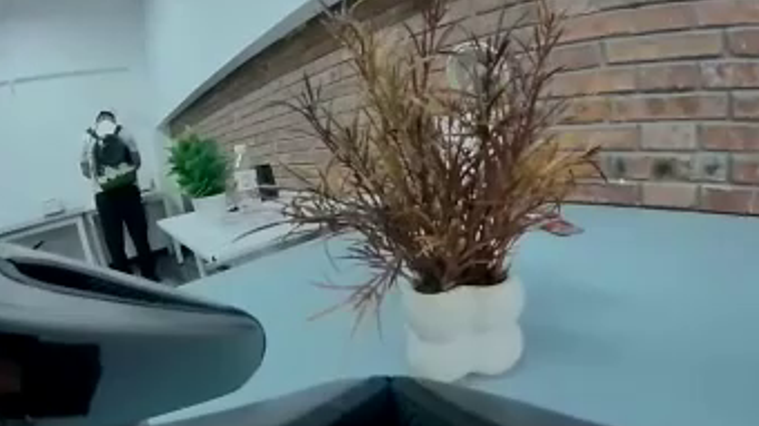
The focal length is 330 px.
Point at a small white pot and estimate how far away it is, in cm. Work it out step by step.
Location: (463, 331)
Edges: (407, 333), (518, 326)
Size in pixels = √((518 − 407)² + (333 − 326)²) = 111 px
Physical size ≈ 8.2 cm
Distance = focal length × physical size ÷ size in pixels = 330 × 8.2 ÷ 111 = 24.4 cm
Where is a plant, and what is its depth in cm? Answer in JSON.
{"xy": [195, 157], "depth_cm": 85.9}
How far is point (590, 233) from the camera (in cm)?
50.2
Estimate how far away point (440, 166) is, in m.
0.178
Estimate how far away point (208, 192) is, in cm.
91.4
